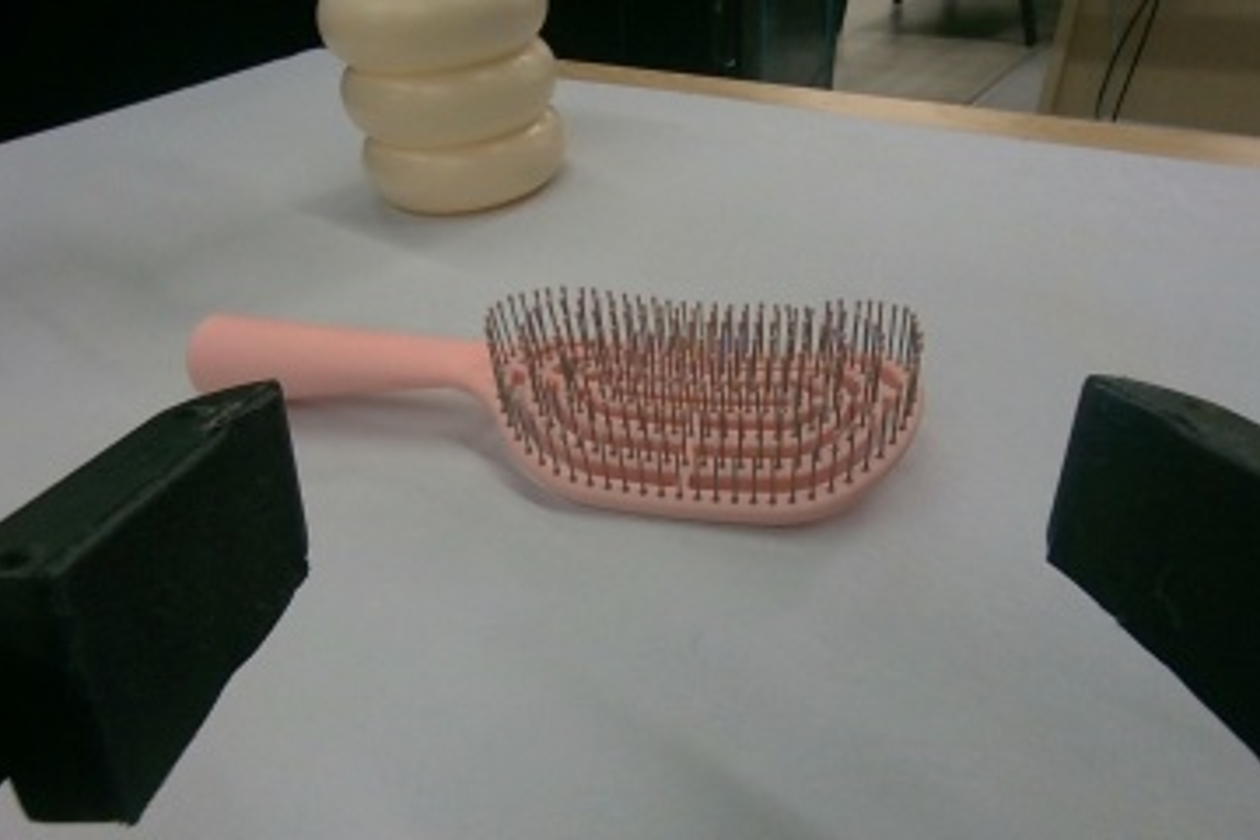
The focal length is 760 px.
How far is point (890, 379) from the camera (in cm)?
20.9
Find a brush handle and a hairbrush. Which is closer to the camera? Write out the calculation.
Brush handle: pixel (320, 358), depth ≈ 23.6 cm
Hairbrush: pixel (712, 411), depth ≈ 20.7 cm
Compare the depths: 20.7 < 23.6
Closer: hairbrush
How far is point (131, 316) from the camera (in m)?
0.320
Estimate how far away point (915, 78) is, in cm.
273.1
